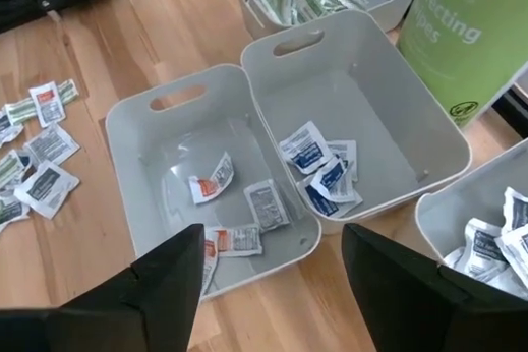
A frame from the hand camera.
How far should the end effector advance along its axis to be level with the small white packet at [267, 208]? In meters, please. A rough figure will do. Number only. 0.20
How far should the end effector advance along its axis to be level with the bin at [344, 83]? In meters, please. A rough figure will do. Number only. 0.30
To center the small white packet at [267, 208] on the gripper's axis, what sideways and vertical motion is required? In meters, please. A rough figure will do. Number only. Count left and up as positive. [-0.01, -0.09]
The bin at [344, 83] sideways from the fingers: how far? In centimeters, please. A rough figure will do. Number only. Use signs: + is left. -10
